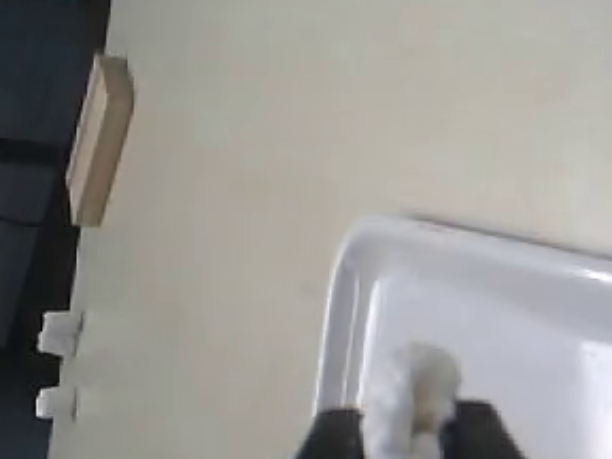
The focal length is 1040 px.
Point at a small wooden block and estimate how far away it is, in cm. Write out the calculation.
Location: (105, 120)
Edge pixels: (78, 223), (120, 59)
Apparent span = sqrt((120 - 78)**2 + (223 - 59)**2) = 169 px
Real span ~ 12.1 cm
Depth = focal length * real span / apparent span = 1040 * 12.1 / 169 = 74.5 cm
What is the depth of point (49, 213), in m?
1.54
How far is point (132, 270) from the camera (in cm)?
66.2
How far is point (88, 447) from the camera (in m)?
0.72
